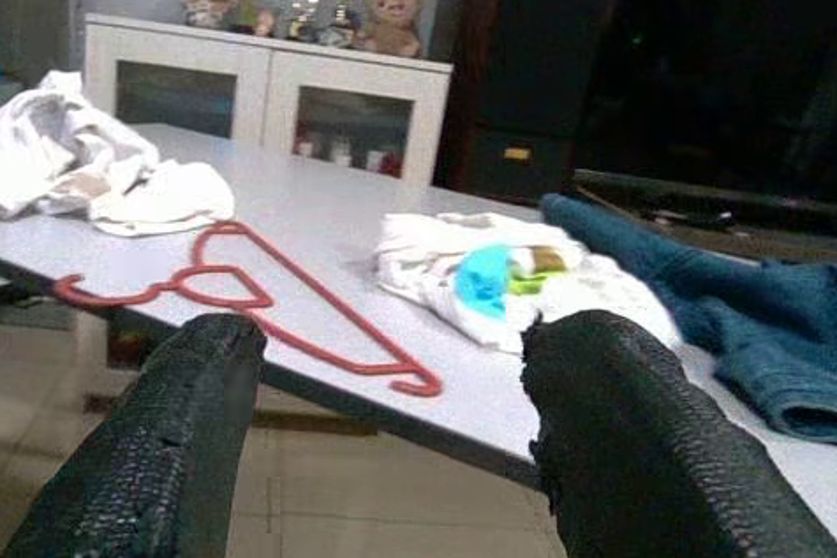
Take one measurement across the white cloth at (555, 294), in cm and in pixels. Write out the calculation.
Actual size ≈ 23.9 cm
Endpoints: (376, 255), (672, 320)
Size in pixels = √((672 - 376)² + (320 - 255)²) = 303 px
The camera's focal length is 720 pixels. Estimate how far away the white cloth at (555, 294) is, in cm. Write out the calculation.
Distance = focal length · actual size / size in pixels = 720 · 23.9 / 303 = 56.8 cm
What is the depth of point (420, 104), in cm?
156.1
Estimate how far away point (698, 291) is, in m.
0.591
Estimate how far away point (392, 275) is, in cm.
59.6
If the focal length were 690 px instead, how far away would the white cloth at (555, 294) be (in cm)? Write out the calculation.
Distance = focal length · actual size / size in pixels = 690 · 23.9 / 303 = 54.4 cm
